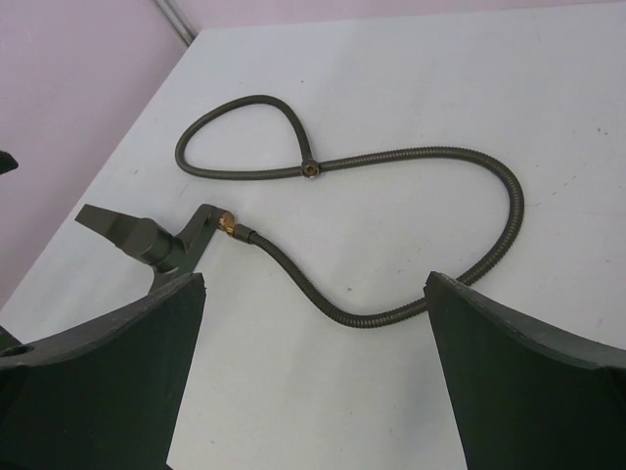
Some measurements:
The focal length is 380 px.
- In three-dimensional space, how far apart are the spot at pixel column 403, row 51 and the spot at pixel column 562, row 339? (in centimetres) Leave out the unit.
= 58
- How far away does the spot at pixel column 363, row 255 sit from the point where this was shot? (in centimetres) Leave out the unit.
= 44
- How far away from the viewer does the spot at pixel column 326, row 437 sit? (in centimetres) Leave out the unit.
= 36
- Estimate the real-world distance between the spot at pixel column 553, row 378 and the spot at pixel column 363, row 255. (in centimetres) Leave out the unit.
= 37
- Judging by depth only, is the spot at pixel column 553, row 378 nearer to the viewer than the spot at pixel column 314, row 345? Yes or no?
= yes
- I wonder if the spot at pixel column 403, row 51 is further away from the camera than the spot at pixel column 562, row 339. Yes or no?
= yes
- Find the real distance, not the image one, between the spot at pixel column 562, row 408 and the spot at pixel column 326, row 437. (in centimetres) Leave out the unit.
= 34
